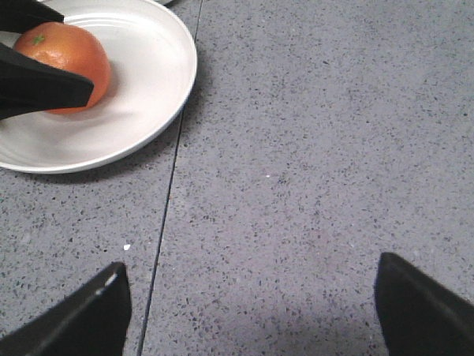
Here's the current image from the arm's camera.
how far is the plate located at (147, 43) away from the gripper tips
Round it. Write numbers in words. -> Thirty centimetres.
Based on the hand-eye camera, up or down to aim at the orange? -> Up.
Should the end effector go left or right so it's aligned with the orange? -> Left.
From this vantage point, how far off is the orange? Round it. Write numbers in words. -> Twenty-eight centimetres.
